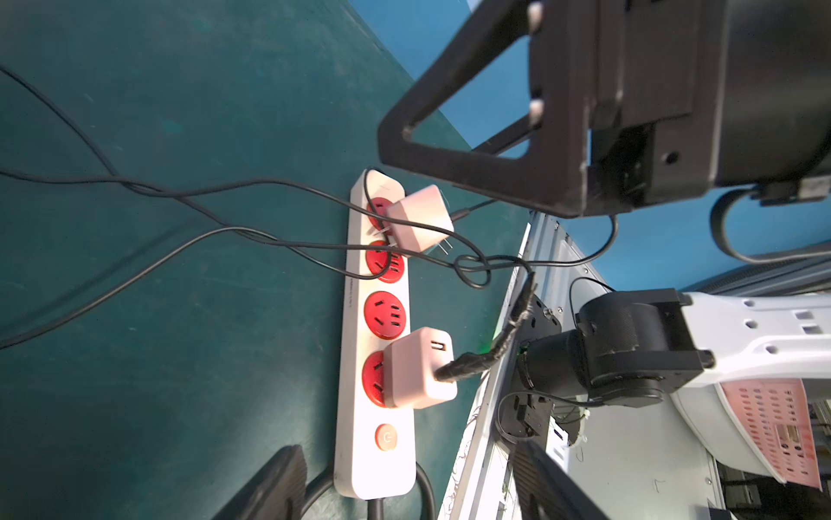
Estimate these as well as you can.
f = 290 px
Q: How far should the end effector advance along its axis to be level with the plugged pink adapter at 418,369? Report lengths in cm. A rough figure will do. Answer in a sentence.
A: The approach depth from the fingertips to the plugged pink adapter at 418,369 is about 7 cm.
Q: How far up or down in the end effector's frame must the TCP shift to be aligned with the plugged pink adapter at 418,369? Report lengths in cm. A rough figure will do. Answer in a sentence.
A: The TCP, moving up or down in the gripper's frame to center on the plugged pink adapter at 418,369, needs to go 3 cm down.
